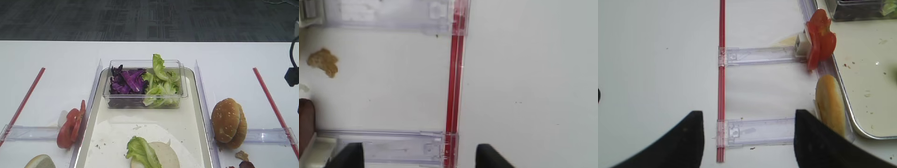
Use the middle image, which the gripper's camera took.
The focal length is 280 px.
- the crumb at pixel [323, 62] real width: 0.025 m
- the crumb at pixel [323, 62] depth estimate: 0.246 m
